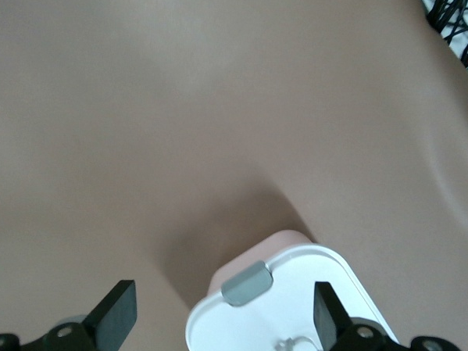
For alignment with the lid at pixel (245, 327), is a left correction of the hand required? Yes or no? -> No
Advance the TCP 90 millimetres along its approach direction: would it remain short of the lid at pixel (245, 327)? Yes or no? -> Yes
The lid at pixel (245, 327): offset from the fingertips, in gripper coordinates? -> 12 millimetres right, 144 millimetres down, 214 millimetres forward
